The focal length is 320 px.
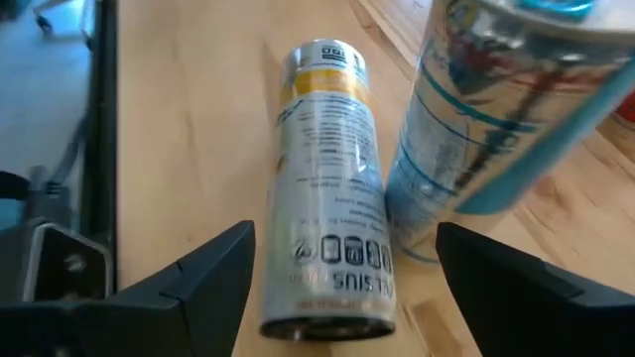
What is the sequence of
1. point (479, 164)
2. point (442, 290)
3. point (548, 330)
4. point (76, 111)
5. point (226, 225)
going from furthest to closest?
point (76, 111) → point (226, 225) → point (442, 290) → point (479, 164) → point (548, 330)

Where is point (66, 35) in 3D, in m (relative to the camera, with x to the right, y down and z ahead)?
(-0.233, -0.132, 0.290)

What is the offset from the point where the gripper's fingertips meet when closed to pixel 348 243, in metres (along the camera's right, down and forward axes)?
(-0.001, 0.005, 0.010)

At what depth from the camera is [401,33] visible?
0.28 m

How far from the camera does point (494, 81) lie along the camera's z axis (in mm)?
76

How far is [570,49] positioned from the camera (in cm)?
6.4

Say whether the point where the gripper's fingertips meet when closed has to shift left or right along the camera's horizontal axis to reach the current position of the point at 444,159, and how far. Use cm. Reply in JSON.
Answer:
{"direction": "right", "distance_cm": 2.8}

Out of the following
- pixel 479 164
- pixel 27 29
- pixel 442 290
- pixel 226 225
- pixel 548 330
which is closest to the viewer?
pixel 548 330

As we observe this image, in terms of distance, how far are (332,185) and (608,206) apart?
0.17 metres

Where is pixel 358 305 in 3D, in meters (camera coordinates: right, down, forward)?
(0.012, 0.042, 0.109)

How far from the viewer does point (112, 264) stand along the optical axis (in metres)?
0.17

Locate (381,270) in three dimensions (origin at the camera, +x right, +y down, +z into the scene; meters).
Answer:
(0.022, 0.033, 0.120)

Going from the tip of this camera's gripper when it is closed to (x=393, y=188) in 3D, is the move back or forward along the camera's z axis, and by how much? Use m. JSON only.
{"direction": "forward", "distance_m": 0.031}

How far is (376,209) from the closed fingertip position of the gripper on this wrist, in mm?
29

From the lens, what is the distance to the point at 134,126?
0.23 meters

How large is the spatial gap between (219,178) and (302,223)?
100mm

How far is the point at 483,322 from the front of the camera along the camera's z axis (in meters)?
0.08

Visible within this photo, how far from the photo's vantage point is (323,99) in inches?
6.30

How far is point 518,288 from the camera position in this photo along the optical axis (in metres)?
0.07

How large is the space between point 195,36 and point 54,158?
153 millimetres

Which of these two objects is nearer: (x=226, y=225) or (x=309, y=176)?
(x=309, y=176)

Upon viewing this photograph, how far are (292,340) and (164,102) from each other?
194mm

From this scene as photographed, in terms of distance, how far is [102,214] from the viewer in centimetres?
18.8

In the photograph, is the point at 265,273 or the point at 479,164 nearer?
the point at 479,164

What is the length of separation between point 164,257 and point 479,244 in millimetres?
160

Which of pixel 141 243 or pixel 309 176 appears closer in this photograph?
pixel 309 176

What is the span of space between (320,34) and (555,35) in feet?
0.82
